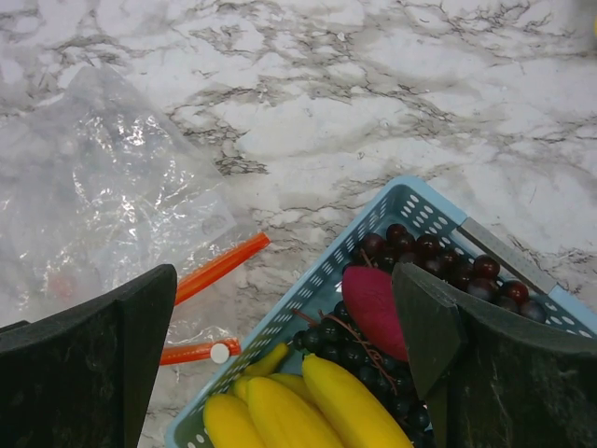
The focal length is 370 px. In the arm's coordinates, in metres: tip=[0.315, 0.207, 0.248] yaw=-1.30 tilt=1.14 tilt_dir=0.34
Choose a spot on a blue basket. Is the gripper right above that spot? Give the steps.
Blue basket: at (409, 203)
Going straight down, the gripper lands at: (324, 300)
Error right in the image ≈ 0.080 m
Error up in the image ≈ 0.080 m
Image right, in the arm's axes = (cos(yaw), sin(yaw)) = (cos(-1.30), sin(-1.30)) = (0.267, -0.964)
Image up, in the arm's axes = (-sin(yaw), cos(yaw)) = (0.964, 0.267)
Move = error right * image right + error up * image up = 0.080 * (0.267, -0.964) + 0.080 * (0.964, 0.267) = (0.098, -0.056) m
Target = tip + move = (0.315, 0.207) + (0.098, -0.056) = (0.413, 0.151) m
Length of the move = sqrt(0.098^2 + (-0.056)^2) = 0.113 m
Lined up (within 0.02 m)? 0.113 >= 0.02, so no
